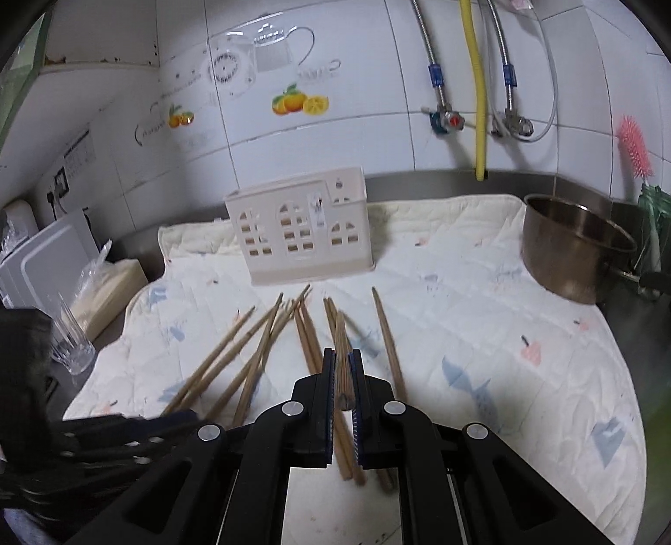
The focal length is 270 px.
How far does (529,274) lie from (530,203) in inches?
4.22

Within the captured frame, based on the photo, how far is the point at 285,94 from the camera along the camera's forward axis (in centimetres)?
39.2

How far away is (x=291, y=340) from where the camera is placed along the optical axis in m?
0.284

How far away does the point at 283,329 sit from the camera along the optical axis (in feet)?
0.995

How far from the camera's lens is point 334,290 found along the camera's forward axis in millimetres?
356

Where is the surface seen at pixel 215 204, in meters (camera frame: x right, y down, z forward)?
(-0.248, -0.145, 0.506)

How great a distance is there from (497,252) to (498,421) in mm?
292

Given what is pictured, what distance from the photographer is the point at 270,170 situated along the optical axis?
0.468m

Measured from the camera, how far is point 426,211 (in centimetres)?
44.0

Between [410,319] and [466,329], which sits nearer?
[466,329]

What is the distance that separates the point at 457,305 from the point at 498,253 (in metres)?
0.160

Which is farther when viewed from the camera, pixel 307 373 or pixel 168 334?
pixel 168 334

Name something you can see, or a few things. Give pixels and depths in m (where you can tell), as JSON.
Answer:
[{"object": "steel pot", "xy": [574, 251]}, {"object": "glass mug", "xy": [71, 342]}, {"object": "holder", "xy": [300, 231], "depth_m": 0.356}, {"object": "tissue box", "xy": [108, 290], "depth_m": 0.424}, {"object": "chopstick", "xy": [341, 338], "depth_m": 0.265}, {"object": "pink brush", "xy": [635, 146]}]

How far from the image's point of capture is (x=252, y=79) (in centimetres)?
37.8

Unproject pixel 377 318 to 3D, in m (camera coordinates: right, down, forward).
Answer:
(0.047, 0.051, 0.292)

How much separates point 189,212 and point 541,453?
2.201ft

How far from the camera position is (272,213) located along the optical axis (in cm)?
34.4

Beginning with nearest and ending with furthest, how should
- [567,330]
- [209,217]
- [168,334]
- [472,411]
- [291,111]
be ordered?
[472,411]
[567,330]
[168,334]
[291,111]
[209,217]
